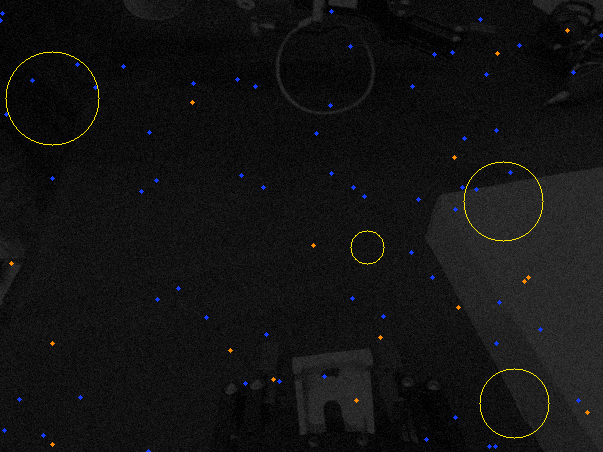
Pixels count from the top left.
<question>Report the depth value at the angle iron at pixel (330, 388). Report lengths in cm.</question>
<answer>It's about 18.4 cm away.</answer>
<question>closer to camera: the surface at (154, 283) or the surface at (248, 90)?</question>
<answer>The closer one is the surface at (154, 283).</answer>
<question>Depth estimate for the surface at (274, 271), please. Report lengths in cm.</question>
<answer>Depth: 24.0 cm.</answer>
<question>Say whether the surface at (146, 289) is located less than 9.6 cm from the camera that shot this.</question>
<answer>no</answer>
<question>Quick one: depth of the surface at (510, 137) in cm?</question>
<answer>The depth is 33.5 cm.</answer>
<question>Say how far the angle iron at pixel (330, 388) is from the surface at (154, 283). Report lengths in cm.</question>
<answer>It comes to 12.7 cm.</answer>
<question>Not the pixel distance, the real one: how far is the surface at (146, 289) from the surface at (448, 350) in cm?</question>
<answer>Close to 18.4 cm.</answer>
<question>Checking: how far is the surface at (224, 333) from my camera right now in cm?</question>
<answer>21.3 cm or so.</answer>
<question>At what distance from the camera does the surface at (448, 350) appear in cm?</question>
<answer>20.6 cm.</answer>
